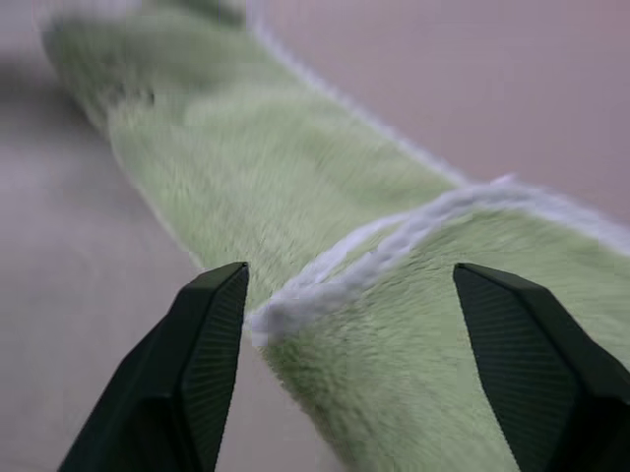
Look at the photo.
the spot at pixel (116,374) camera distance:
6.2 cm.
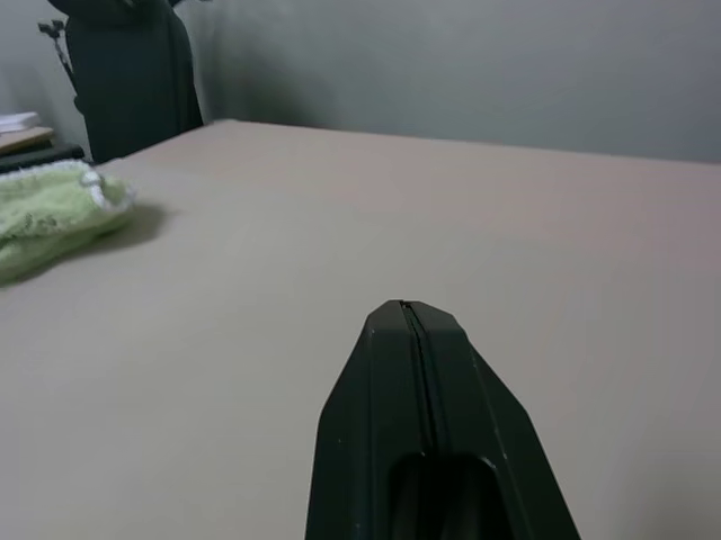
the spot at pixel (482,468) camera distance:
5.8 cm.
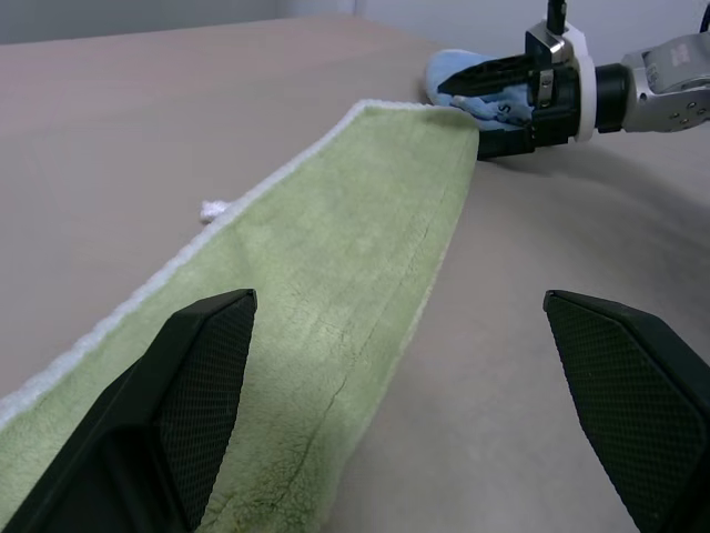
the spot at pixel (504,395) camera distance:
19.6 cm.
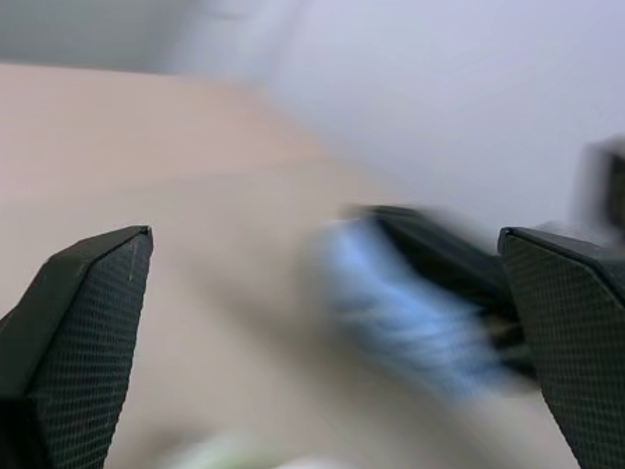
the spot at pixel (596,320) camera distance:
7.8 cm.
